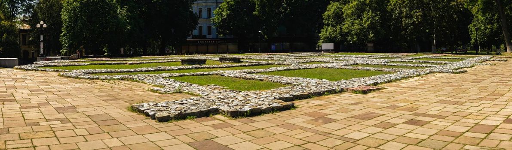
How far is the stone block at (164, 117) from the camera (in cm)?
785.9
